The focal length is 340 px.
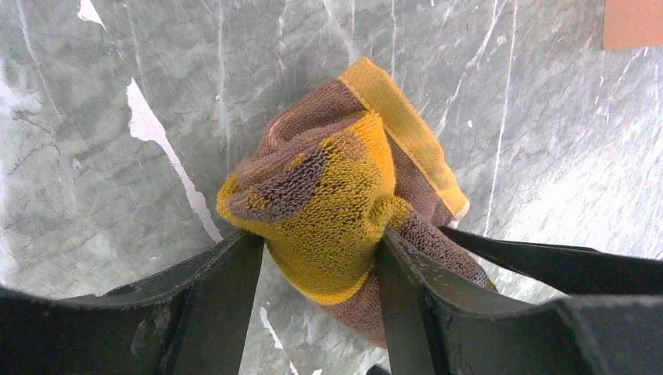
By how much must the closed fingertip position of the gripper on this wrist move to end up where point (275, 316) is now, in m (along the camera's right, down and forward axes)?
(-0.022, 0.047, 0.022)

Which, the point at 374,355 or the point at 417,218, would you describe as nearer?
the point at 417,218

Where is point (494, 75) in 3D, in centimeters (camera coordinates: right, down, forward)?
(10.3, -7.1, 21.0)

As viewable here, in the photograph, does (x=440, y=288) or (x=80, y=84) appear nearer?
(x=440, y=288)

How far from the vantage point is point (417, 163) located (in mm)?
161

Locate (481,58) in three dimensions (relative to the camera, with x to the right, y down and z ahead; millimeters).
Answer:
(90, -78, 200)

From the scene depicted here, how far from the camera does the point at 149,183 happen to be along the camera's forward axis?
0.416 ft

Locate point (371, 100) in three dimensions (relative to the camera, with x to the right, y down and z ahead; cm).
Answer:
(1.7, -3.6, 13.7)

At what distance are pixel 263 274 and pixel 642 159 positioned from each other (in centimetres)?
43.0

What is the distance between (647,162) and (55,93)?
0.517 metres

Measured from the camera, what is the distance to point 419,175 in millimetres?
164

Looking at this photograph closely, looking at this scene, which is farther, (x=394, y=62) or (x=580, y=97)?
(x=580, y=97)

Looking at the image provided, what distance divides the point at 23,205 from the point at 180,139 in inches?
2.10

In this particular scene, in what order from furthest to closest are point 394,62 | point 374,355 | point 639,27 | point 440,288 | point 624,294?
point 639,27
point 374,355
point 394,62
point 624,294
point 440,288

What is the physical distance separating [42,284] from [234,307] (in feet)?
0.233

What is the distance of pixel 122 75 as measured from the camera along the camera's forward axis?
0.114 meters

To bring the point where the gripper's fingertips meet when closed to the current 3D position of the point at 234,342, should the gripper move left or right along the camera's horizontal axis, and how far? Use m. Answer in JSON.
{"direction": "left", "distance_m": 0.025}

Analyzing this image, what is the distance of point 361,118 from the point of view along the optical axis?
126 mm

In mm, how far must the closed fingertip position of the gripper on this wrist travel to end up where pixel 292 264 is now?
25

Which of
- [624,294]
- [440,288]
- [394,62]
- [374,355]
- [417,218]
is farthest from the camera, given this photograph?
[374,355]

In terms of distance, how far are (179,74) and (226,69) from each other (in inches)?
0.68

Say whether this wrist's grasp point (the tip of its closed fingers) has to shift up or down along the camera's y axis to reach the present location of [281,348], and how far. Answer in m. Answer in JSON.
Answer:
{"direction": "down", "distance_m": 0.067}

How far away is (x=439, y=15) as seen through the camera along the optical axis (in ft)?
0.579

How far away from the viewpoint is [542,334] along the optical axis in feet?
0.122

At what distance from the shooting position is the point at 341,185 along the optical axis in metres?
0.114

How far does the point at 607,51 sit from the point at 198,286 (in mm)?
348

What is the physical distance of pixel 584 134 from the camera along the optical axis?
286mm
